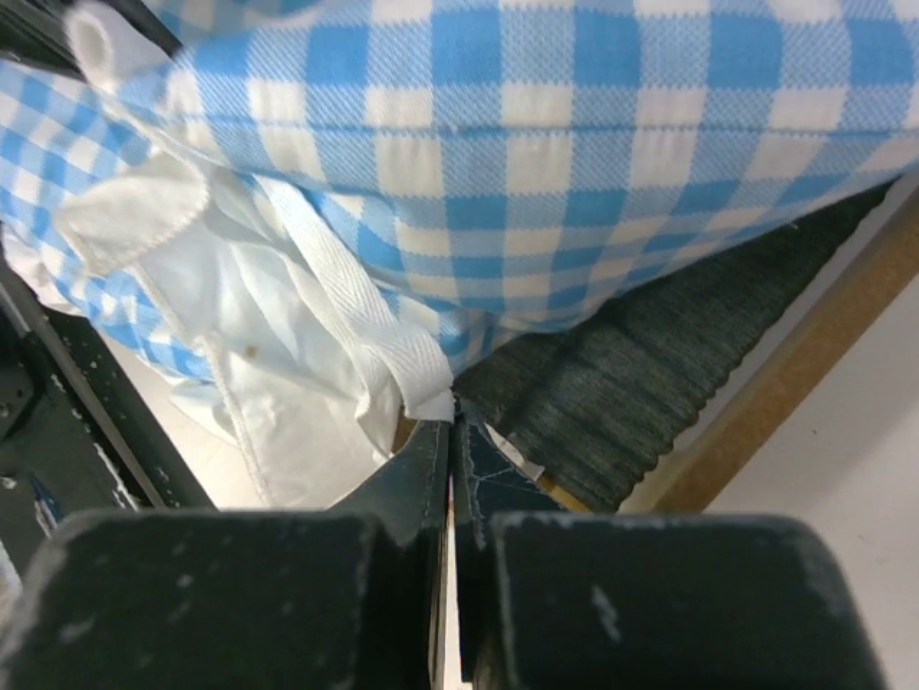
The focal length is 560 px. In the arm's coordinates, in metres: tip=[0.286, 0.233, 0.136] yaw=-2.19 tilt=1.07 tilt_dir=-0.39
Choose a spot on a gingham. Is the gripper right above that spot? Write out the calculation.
Gingham: pixel (519, 158)
Where the gripper would land: (508, 413)
Error right in the picture: about 0.035 m
Error up in the picture: about 0.039 m
Picture right, in the arm's axes = (cos(yaw), sin(yaw)) = (cos(-2.19), sin(-2.19)) = (-0.580, -0.814)
Picture up, in the arm's axes = (-sin(yaw), cos(yaw)) = (0.814, -0.580)
Move = error right * picture right + error up * picture up = 0.035 * (-0.580, -0.814) + 0.039 * (0.814, -0.580) = (0.011, -0.051) m
New position = tip + move = (0.286, 0.233) + (0.011, -0.051) = (0.297, 0.182) m
Length of the move = sqrt(0.011^2 + (-0.051)^2) = 0.052 m
Lined up (within 0.02 m)? 0.052 >= 0.02, so no
